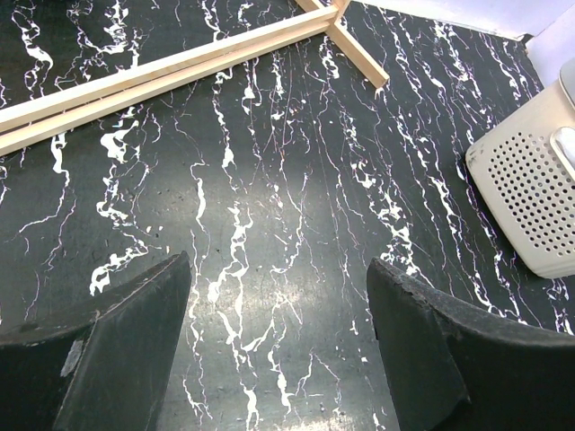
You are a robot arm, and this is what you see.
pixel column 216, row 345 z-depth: 13.2 in
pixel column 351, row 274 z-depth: 16.3 in
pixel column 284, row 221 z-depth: 16.3 in
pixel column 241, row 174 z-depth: 16.5 in
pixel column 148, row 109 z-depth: 16.2 in
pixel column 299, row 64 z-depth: 20.8 in
